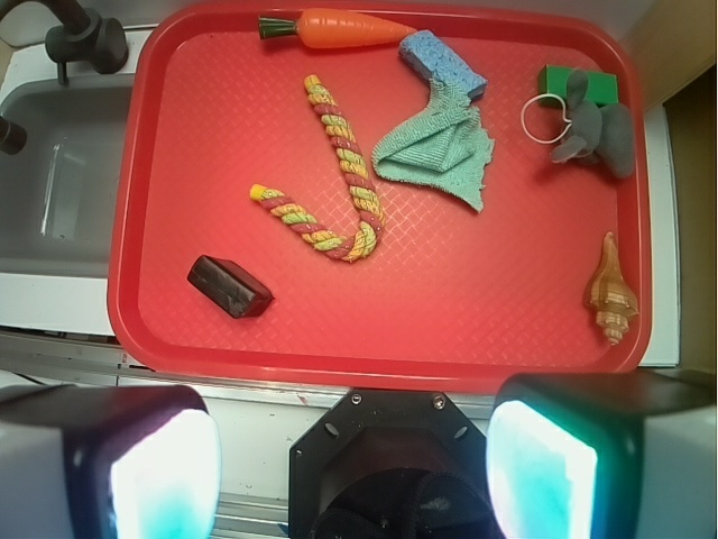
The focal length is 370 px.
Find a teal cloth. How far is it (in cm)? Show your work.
Location: (436, 153)
Edge pixels: (426, 184), (460, 88)
Apparent size = √((460 − 426)² + (184 − 88)²) = 102 px
Real size ≈ 8.8 cm
Distance = focal length × real size ÷ apparent size = 370 × 8.8 ÷ 102 = 31.9 cm
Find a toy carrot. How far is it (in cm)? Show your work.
Location: (348, 26)
Edge pixels: (259, 28), (411, 28)
Apparent size = 411 − 259 = 152 px
Real size ≈ 13.6 cm
Distance = focal length × real size ÷ apparent size = 370 × 13.6 ÷ 152 = 33.1 cm
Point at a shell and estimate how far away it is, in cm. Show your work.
Location: (611, 297)
Edge pixels: (586, 297), (626, 283)
Apparent size = √((626 − 586)² + (297 − 283)²) = 42 px
Real size ≈ 3.3 cm
Distance = focal length × real size ÷ apparent size = 370 × 3.3 ÷ 42 = 29.1 cm
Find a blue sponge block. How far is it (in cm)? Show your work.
Location: (441, 62)
Edge pixels: (407, 36), (475, 99)
Apparent size = √((475 − 407)² + (99 − 36)²) = 93 px
Real size ≈ 8.1 cm
Distance = focal length × real size ÷ apparent size = 370 × 8.1 ÷ 93 = 32.2 cm
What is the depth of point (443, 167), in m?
0.308
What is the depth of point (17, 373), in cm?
31.7
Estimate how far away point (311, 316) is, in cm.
31.1
